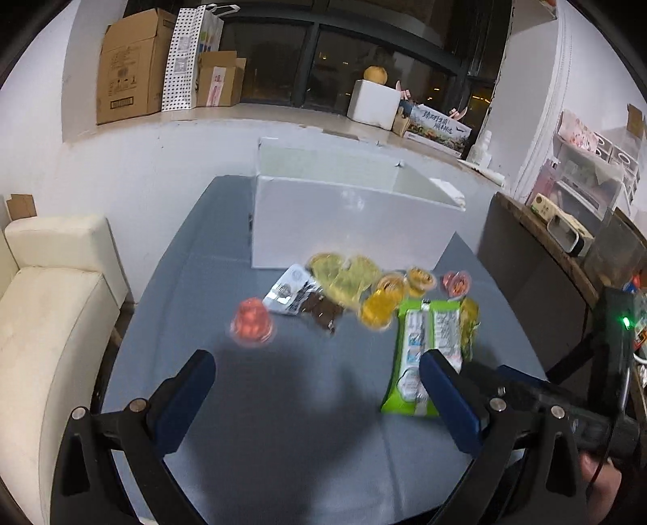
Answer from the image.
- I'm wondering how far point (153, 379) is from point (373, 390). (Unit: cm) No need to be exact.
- 21 cm
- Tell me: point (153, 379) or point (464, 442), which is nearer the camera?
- Point (464, 442)
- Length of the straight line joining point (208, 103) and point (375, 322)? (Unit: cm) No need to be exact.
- 86 cm
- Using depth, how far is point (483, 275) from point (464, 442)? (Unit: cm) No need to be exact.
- 46 cm
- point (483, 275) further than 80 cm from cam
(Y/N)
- N
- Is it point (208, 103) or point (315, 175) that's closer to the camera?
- Point (315, 175)
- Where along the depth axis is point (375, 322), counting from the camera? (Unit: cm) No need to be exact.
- 27 cm
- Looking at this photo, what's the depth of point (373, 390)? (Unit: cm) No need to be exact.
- 22 cm
